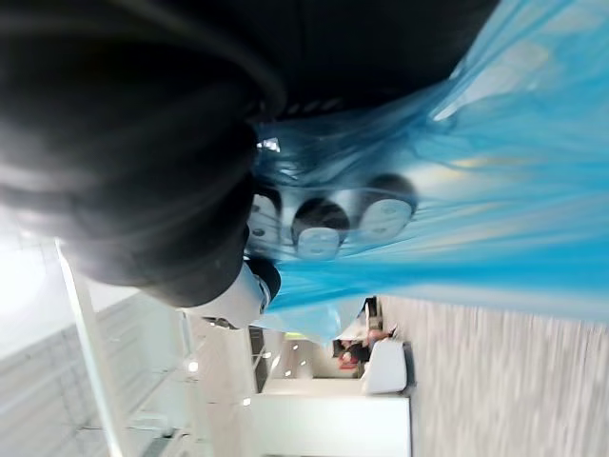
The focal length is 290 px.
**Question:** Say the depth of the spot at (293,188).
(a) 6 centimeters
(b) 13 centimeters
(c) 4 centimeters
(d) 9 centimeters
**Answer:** (d) 9 centimeters

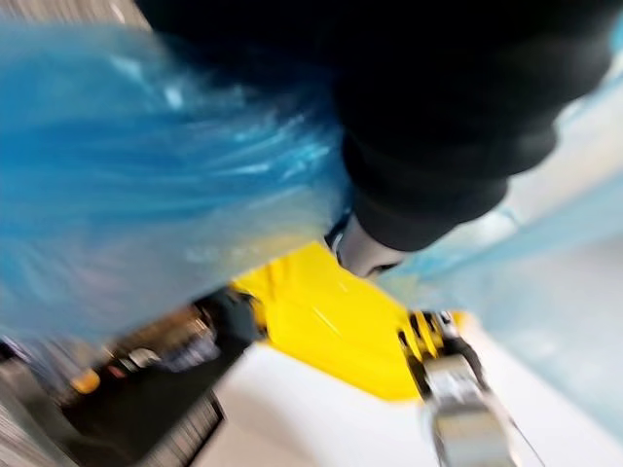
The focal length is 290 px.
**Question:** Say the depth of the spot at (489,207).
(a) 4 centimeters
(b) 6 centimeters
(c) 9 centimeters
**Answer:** (c) 9 centimeters

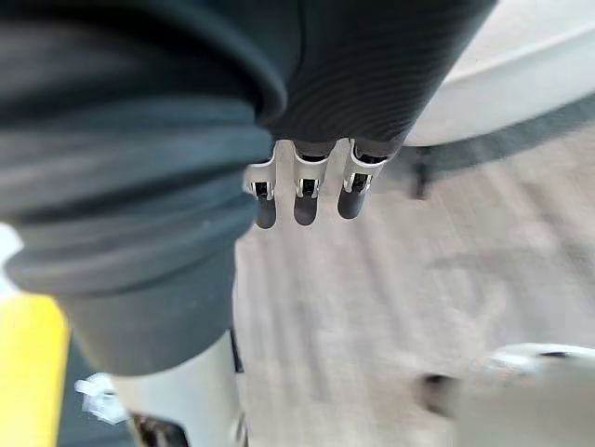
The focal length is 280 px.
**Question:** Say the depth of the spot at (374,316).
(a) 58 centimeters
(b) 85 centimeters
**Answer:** (a) 58 centimeters

